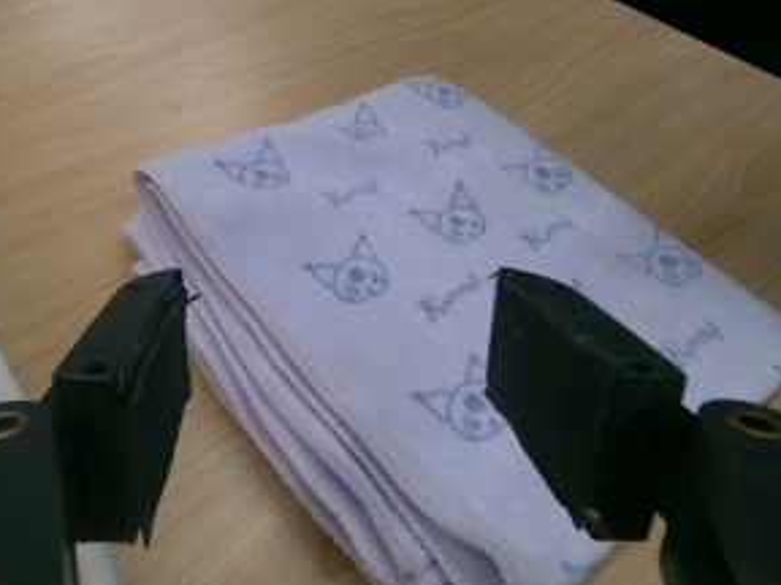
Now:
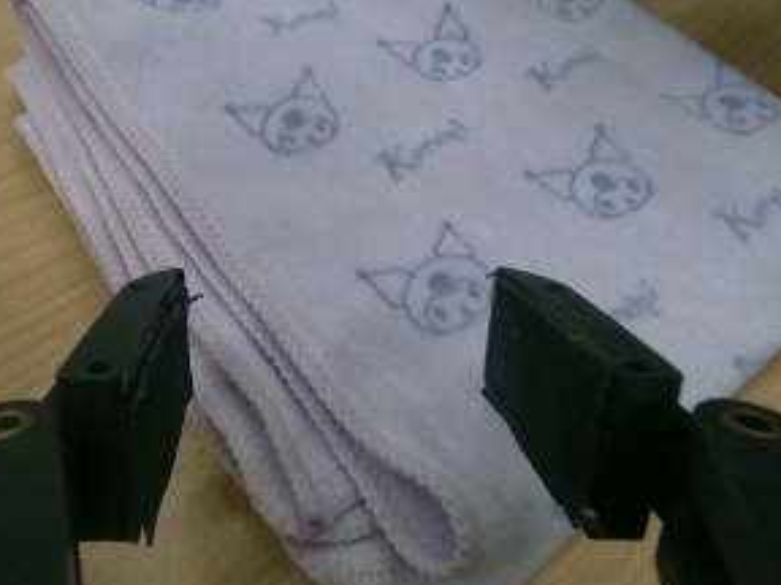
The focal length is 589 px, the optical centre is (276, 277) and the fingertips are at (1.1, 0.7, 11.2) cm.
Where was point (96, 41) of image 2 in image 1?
[208, 215]
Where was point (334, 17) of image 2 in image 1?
[376, 192]
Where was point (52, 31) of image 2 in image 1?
[175, 207]
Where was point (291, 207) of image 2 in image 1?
[361, 344]
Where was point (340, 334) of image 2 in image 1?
[406, 441]
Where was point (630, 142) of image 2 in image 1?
[598, 293]
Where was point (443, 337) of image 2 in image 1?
[478, 442]
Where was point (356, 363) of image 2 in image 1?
[420, 462]
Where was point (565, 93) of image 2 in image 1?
[549, 253]
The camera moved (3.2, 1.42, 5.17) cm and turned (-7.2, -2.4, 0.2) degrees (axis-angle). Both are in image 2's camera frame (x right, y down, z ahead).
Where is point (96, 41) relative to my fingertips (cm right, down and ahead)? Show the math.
Match in image 1: (208, 215)
Lens distortion: small
Corrected for the turn = (208, 215) rotated by (7.2, 2.4, -0.2) degrees = (231, 139)
Disparity in x = 231 − 96 = 135 px
Pixels from centre = 231 − 276 = -45 px
Depth = (focal length × move right − pixels from centre × move ahead) ÷ disparity = (589 × 3.2 − (-45) × 5.17) ÷ 135 = (1884.8 − (-232.65)) ÷ 135 = 2117.45 ÷ 135 = 15.7 cm
Right of the camera = (x − centre x) × depth ÷ focal length = (96 − 276) × 15.7 ÷ 589 = -4.8 cm
Down from the camera = (y − centre y) × depth ÷ focal length = (41 − 277) × 15.7 ÷ 589 = -6.3 cm
From the fingertips = (right, down, depth) − fingertips = (-4.8, -6.3, 15.7) − (1.1, 0.7, 11.2) = (-5.9, -7.0, 4.5) cm
Would the fingertips close on that exact spot? no
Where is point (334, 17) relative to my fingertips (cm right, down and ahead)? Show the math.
Match in image 1: (376, 192)
Lens distortion: small
Corrected for the turn = (376, 192) rotated by (7.2, 2.4, -0.2) degrees = (404, 113)
Disparity in y = 113 − 17 = 96 px
Pixels from centre = 113 − 277 = -164 px
Depth = (focal length × move down − pixels from centre × move ahead) ÷ disparity = (589 × 1.42 − (-164) × 5.17) ÷ 96 = (836.38 − (-847.88)) ÷ 96 = 1684.26 ÷ 96 = 17.5 cm
Right of the camera = (x − centre x) × depth ÷ focal length = (334 − 276) × 17.5 ÷ 589 = 1.7 cm
Down from the camera = (y − centre y) × depth ÷ focal length = (17 − 277) × 17.5 ÷ 589 = -7.7 cm
From the fingertips = (right, down, depth) − fingertips = (1.7, -7.7, 17.5) − (1.1, 0.7, 11.2) = (0.6, -8.4, 6.3) cm
Would the fingertips close on that exact spot? no
